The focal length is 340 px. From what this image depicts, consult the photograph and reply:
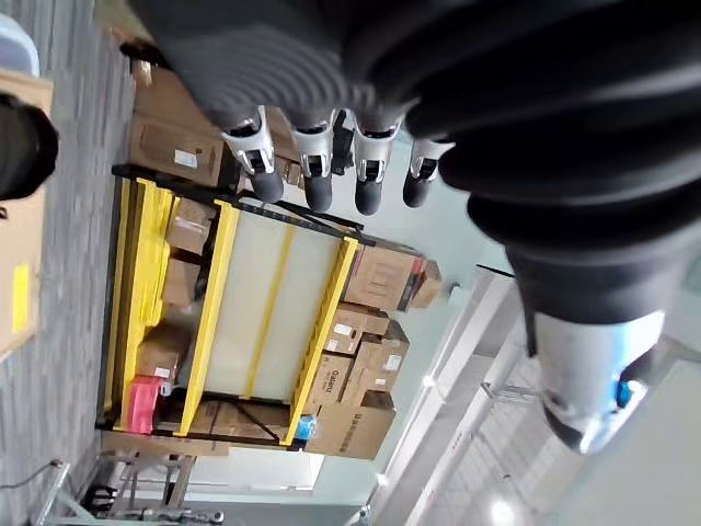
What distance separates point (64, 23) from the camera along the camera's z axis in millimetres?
1091

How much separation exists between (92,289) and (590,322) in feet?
7.150

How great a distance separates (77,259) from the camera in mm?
1548

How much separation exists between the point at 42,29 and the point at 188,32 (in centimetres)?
150.8

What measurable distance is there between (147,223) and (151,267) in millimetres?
246

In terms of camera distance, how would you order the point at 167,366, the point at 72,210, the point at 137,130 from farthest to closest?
1. the point at 167,366
2. the point at 137,130
3. the point at 72,210

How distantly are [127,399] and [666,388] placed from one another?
323.8 centimetres

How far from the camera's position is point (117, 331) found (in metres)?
2.106

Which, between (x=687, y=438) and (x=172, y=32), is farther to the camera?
(x=687, y=438)

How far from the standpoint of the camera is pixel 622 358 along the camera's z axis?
0.270ft

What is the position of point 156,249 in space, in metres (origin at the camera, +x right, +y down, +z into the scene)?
(-1.104, -0.185, 1.881)

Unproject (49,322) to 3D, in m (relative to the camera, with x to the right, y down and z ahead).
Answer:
(-1.319, 0.168, 1.472)

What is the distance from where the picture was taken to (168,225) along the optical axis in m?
1.834

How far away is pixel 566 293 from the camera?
7.4 cm

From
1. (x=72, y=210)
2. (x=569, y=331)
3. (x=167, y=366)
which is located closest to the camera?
(x=569, y=331)

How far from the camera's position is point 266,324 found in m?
2.594

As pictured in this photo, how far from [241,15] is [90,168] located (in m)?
1.849

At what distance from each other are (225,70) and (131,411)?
9.139ft

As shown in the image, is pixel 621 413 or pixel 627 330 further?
pixel 621 413

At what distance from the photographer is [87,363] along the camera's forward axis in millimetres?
1889

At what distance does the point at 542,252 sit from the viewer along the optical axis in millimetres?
67

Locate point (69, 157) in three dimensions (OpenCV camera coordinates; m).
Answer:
(-1.107, -0.483, 1.319)
